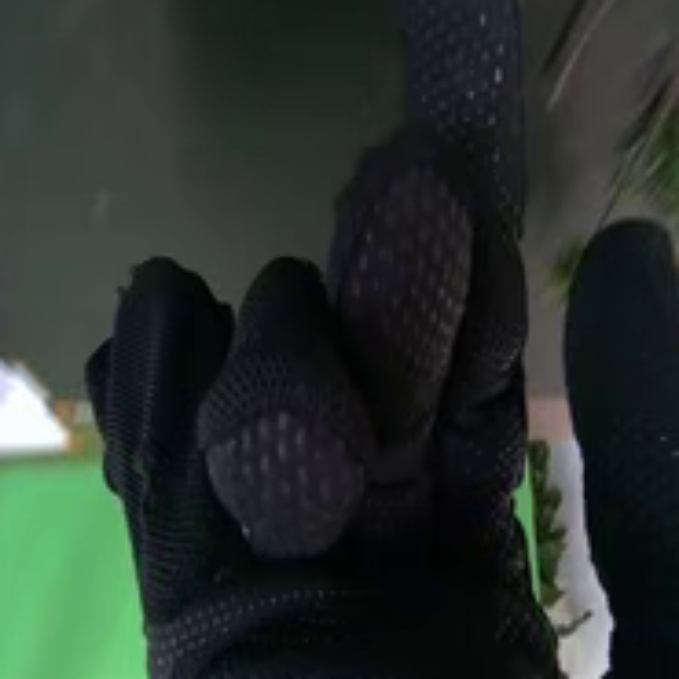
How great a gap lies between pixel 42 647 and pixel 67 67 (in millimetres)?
1236

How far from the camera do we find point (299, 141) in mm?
121

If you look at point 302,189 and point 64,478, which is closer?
point 302,189

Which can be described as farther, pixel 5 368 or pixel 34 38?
pixel 5 368

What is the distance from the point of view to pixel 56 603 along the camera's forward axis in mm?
1057

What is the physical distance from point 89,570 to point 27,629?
0.14m

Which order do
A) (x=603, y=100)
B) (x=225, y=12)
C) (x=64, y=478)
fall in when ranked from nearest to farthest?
1. (x=225, y=12)
2. (x=603, y=100)
3. (x=64, y=478)

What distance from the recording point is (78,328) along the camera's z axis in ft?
0.62

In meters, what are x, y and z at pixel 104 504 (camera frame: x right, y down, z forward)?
(-0.619, 0.245, 1.115)

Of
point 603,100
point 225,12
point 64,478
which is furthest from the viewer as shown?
point 64,478

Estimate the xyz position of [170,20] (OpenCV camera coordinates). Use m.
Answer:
(-0.038, -0.040, 0.092)

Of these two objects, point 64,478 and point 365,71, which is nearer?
point 365,71

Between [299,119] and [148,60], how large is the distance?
0.124 ft

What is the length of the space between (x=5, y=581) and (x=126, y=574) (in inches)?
10.48

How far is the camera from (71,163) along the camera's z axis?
0.12 metres

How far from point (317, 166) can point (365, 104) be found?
0.02 m

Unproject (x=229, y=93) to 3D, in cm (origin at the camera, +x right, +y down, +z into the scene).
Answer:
(-2.8, -3.6, 10.7)

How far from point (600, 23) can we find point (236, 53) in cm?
9.2

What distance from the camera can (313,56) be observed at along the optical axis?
102mm

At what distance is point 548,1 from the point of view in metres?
0.10

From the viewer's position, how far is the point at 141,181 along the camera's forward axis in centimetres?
12.7

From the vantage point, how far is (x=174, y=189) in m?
0.13

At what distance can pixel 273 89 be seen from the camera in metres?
0.11
